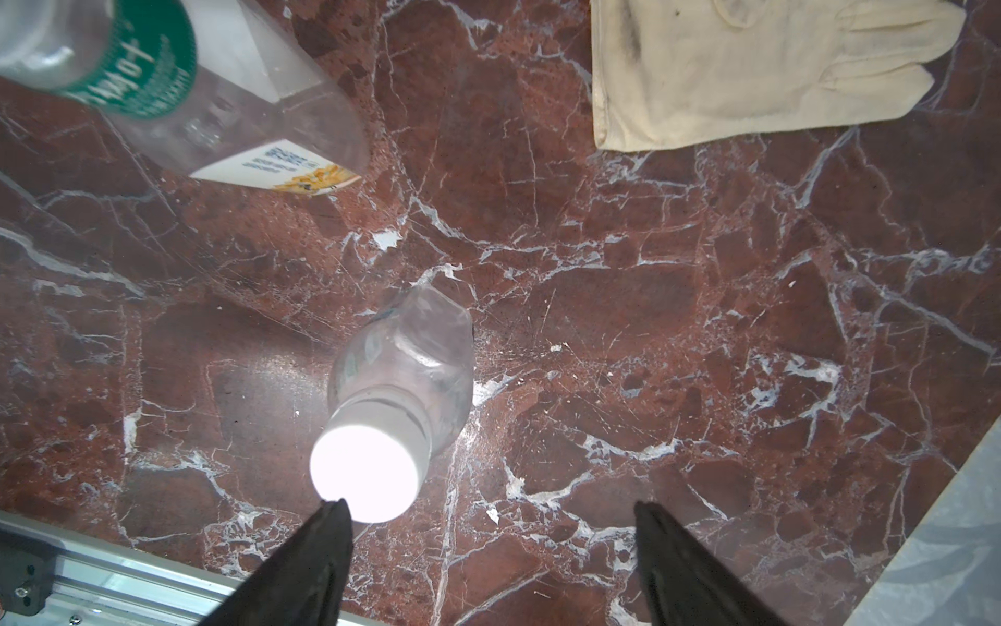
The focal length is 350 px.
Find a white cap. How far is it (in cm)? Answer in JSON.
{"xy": [370, 457], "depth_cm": 11.9}
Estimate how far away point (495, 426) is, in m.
0.307
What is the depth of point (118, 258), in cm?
26.6
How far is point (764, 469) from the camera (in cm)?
32.5
